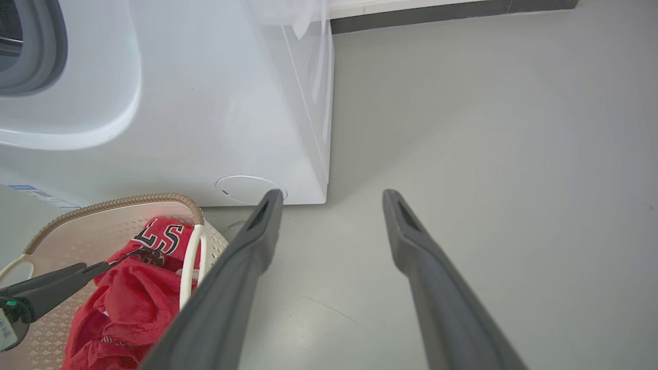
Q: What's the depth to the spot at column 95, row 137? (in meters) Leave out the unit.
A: 0.316
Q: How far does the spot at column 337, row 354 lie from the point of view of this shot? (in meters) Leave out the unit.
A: 0.366
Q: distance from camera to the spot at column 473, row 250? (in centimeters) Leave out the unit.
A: 40.5
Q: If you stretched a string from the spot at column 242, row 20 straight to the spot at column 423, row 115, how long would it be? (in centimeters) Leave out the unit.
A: 47.2
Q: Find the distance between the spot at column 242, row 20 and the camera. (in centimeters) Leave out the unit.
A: 17.8
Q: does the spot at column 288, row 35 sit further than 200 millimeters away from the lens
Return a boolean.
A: True
